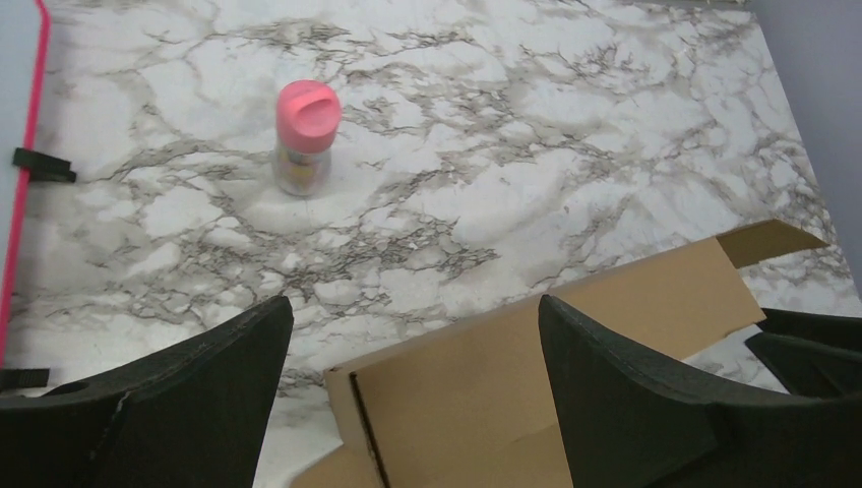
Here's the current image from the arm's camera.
* **the pink-capped jar span across (inches):** 1.5
* **lens-to-pink-capped jar distance (inches):** 11.2
* **estimated depth of the box (inches):** 8.4
